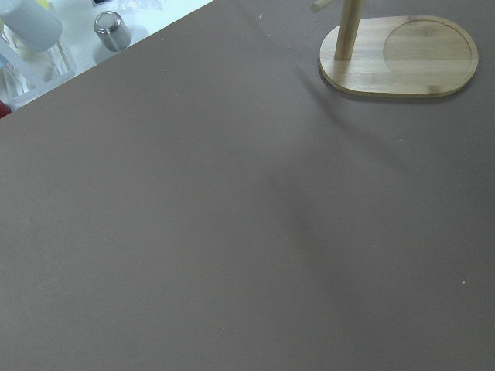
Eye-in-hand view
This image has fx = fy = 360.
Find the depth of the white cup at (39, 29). approx. 617 mm
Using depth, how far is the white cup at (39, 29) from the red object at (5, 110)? approx. 167 mm
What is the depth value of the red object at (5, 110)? approx. 670 mm
